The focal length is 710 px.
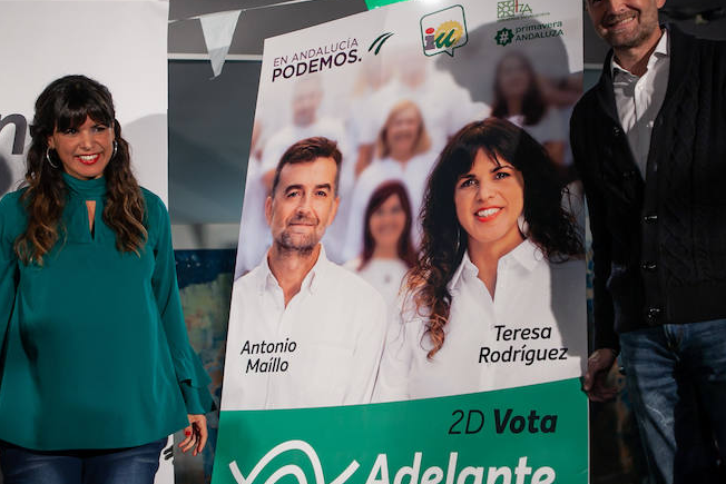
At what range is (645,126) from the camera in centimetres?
191

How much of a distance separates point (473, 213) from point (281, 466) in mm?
964

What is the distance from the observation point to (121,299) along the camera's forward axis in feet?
6.21

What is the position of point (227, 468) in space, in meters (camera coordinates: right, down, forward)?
(-0.42, 0.70, 2.22)

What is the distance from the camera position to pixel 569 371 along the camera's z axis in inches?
75.5

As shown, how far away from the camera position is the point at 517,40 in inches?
86.2

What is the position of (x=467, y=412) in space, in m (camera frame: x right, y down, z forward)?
(0.29, 0.48, 1.99)

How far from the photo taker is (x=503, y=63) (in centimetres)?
219

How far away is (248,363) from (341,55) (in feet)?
3.62

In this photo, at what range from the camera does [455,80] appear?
225cm

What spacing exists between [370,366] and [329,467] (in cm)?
32

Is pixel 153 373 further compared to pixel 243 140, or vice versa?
pixel 243 140

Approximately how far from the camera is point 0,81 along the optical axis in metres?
2.72

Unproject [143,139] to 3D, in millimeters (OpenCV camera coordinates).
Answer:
(-801, -375, 2627)

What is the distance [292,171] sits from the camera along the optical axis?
243cm

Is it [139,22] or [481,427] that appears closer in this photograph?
[481,427]

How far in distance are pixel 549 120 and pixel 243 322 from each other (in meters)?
1.18

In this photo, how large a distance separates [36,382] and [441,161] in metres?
1.28

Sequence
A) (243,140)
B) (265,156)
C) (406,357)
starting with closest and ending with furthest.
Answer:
(406,357), (265,156), (243,140)

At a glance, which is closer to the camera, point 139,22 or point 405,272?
point 405,272

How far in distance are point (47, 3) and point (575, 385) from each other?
2.38m

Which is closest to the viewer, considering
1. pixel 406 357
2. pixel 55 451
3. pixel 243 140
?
pixel 55 451

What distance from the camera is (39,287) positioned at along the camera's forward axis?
1.87 m
